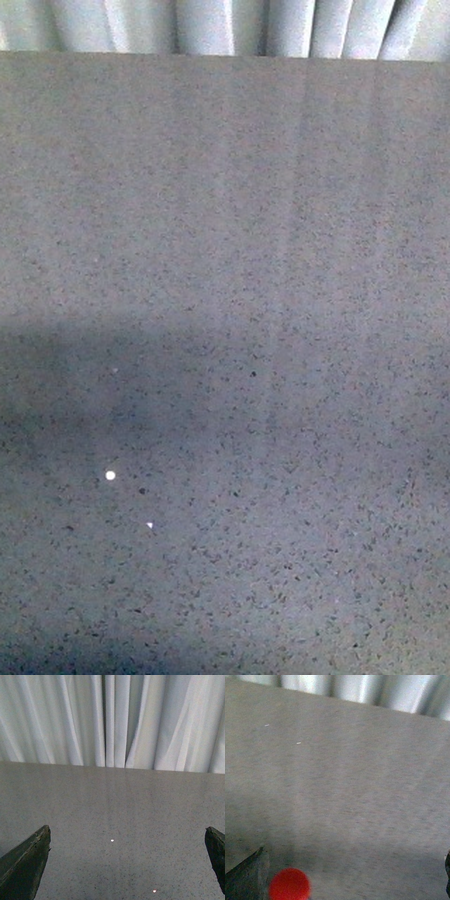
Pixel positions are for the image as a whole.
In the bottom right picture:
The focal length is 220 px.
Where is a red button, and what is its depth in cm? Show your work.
Location: (288, 888)
Edges: (268, 889), (310, 889)
Size in the image = 310 - 268 = 42 px
True size ≈ 3.7 cm
Depth = focal length * true size / size in the image = 220 * 3.7 / 42 = 19.4 cm
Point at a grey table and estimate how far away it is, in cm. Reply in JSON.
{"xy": [353, 785], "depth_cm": 38.3}
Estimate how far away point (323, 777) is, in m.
0.386
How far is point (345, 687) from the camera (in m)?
0.542
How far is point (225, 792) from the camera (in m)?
0.338
